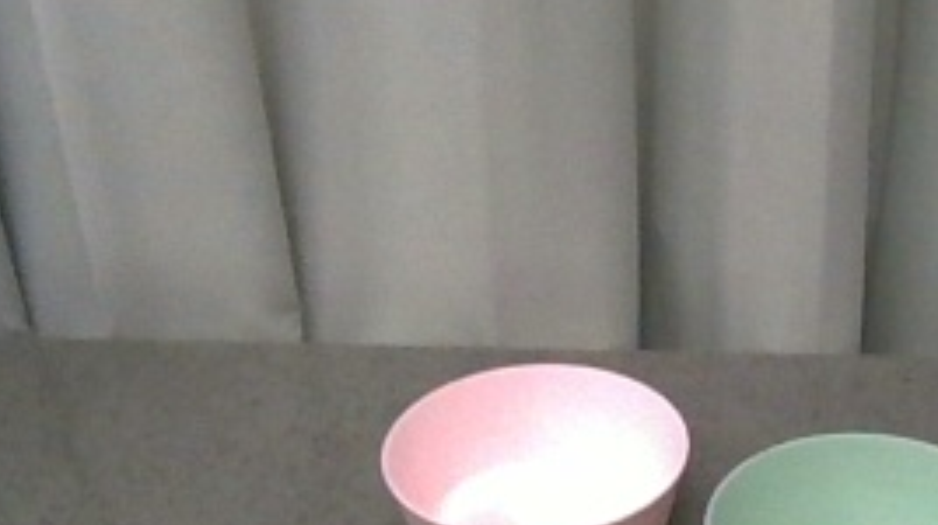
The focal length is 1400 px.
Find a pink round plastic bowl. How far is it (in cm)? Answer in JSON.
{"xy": [526, 474], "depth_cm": 60.1}
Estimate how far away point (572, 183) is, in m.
0.663
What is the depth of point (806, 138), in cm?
65.1
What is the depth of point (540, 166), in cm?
65.5
